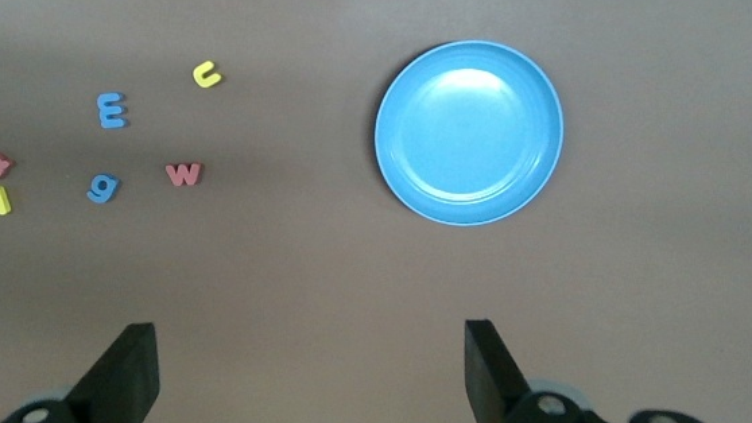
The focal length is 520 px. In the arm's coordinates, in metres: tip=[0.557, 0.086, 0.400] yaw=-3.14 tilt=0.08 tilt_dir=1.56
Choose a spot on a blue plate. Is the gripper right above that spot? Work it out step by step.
Blue plate: pixel (468, 132)
Where the gripper would land: (332, 120)
Gap right in the image ≈ 0.145 m
Gap up in the image ≈ -0.015 m
Image right, in the arm's axes = (cos(yaw), sin(yaw)) = (cos(-3.14), sin(-3.14)) = (-1.000, -0.002)
Image up, in the arm's axes = (-sin(yaw), cos(yaw)) = (0.002, -1.000)
Move = gap right × image right + gap up × image up = 0.145 × (-1.000, -0.002) + (-0.015) × (0.002, -1.000) = (-0.145, 0.015) m
Goal = tip + move = (0.557, 0.086) + (-0.145, 0.015) = (0.412, 0.101) m
Distance to move = √((-0.145)² + 0.015²) = 0.146 m
Lined up (within 0.02 m)? 0.146 ≥ 0.02, so no
